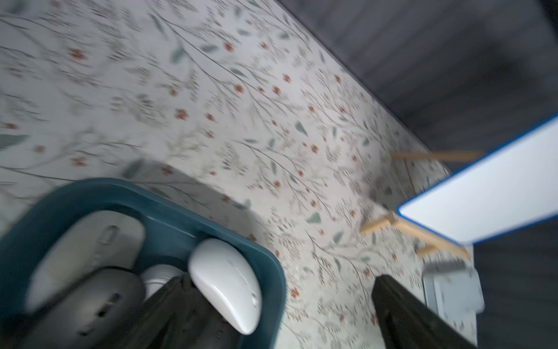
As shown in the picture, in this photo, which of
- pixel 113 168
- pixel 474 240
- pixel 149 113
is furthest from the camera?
pixel 474 240

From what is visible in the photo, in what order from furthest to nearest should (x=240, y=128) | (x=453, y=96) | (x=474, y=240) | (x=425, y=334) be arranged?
(x=453, y=96) → (x=474, y=240) → (x=240, y=128) → (x=425, y=334)

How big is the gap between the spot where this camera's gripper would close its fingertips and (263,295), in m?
0.184

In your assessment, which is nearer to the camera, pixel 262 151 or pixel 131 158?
pixel 131 158

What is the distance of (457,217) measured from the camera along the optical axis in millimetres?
324

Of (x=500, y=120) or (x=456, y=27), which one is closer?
(x=456, y=27)

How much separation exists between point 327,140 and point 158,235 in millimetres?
326

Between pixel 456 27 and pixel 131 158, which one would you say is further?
pixel 456 27

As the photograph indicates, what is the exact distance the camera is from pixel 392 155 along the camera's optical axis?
495mm

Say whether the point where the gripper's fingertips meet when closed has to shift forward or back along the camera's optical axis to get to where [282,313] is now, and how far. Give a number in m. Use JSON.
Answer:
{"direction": "forward", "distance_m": 0.126}

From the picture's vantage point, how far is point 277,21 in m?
0.411

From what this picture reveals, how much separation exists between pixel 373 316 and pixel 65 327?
42.0cm

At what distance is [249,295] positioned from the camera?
220mm

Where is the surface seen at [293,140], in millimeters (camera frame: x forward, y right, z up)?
(364, 27, 59)

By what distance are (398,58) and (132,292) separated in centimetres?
61.2

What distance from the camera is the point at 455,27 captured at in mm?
378

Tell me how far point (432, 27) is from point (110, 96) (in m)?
0.570

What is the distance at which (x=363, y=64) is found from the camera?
499 mm

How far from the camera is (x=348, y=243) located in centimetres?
37.1

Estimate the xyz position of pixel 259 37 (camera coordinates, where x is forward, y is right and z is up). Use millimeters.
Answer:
(381, -37, 249)

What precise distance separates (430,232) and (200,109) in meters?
0.444

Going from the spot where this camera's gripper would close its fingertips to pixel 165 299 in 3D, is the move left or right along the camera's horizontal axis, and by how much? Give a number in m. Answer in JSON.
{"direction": "left", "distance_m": 0.045}

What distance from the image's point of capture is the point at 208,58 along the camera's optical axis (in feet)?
1.053

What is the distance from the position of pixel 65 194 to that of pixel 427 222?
0.474 metres

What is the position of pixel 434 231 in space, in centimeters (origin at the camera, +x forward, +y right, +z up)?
(35.6, 28.3, -9.8)

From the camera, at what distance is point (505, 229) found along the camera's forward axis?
1.105 feet

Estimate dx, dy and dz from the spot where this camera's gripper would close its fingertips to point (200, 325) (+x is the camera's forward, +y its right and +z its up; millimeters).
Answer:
(106, -81, -95)
